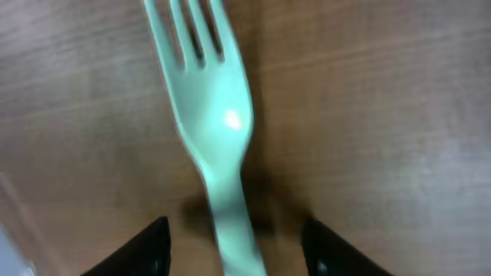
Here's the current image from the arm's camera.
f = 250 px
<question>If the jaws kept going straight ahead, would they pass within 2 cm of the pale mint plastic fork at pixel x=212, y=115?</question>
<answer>no</answer>
